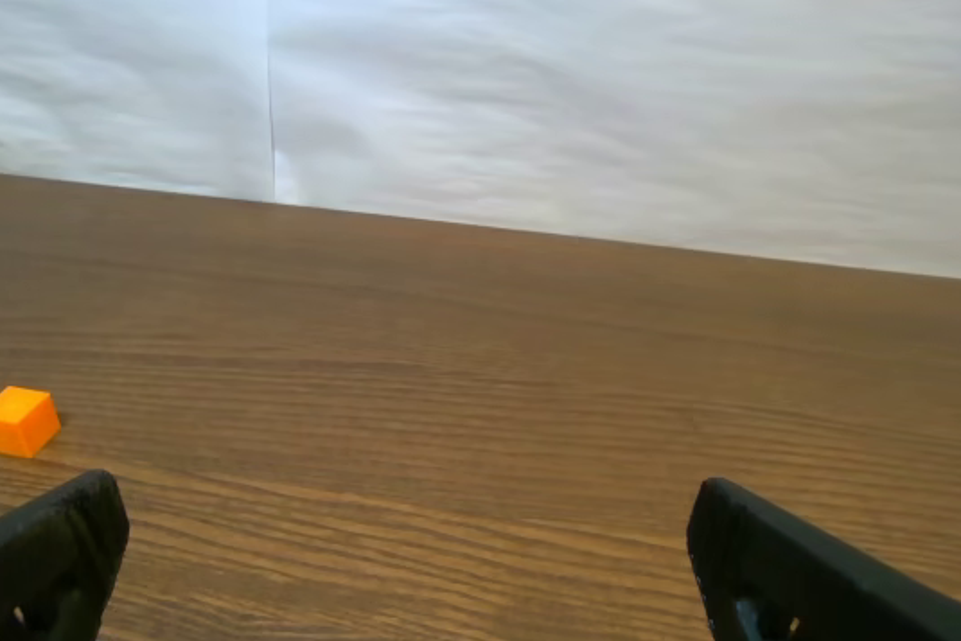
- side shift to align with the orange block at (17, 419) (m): 0.217 to the left
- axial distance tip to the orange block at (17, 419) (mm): 150
